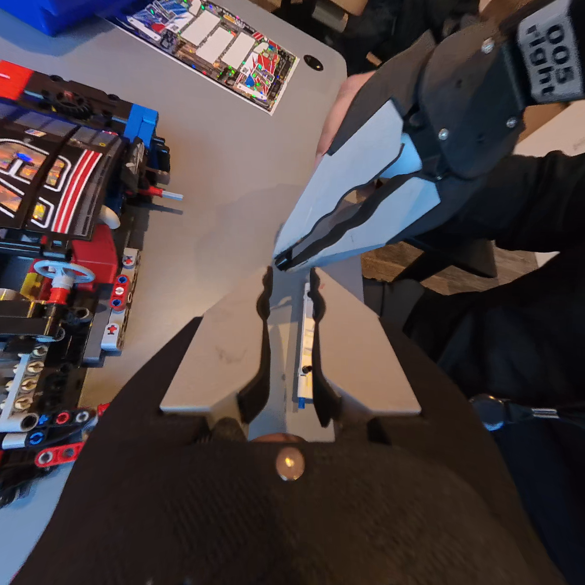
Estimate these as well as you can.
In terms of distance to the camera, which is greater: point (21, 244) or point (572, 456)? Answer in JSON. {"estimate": "point (572, 456)"}
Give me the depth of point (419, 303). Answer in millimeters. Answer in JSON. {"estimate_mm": 381}
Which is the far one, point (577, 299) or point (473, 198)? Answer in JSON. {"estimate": "point (473, 198)"}
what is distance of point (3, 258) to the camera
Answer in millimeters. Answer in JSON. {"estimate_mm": 147}
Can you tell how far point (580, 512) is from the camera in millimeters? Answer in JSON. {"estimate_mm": 179}
